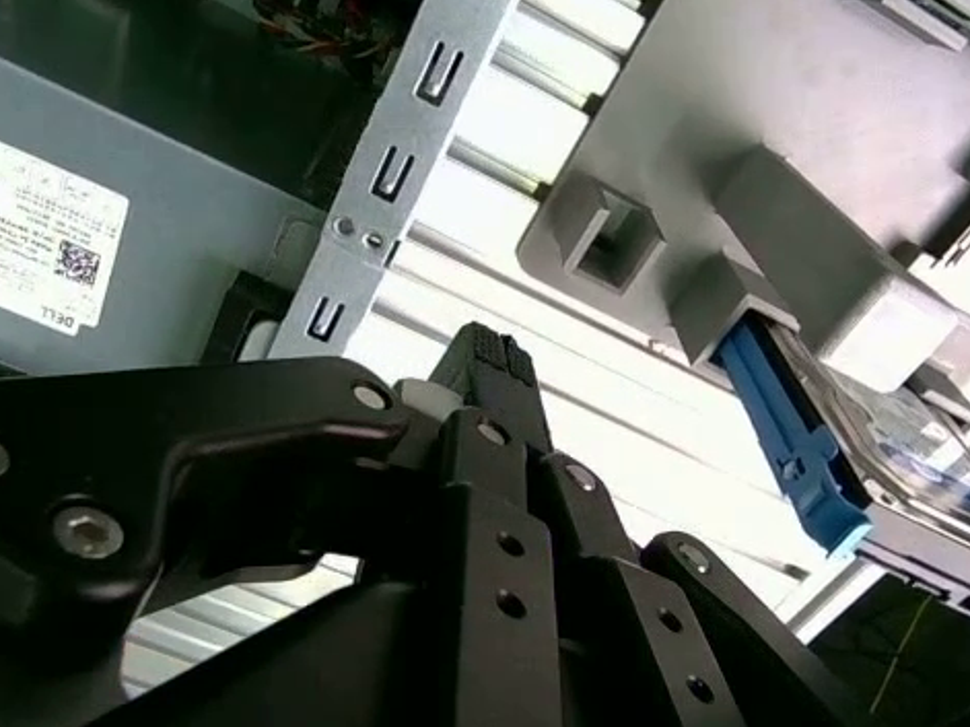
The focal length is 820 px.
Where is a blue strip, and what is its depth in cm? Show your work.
Position in the image: (802, 452)
Endpoints: (765, 453), (821, 426)
Apparent span = √((821 - 765)² + (453 - 426)²) = 62 px
True span ≈ 2.0 cm
Depth = focal length · true span / apparent span = 820 · 2.0 / 62 = 26.5 cm
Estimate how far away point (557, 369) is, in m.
0.39
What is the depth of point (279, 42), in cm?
29.3
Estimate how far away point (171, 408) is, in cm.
9.3
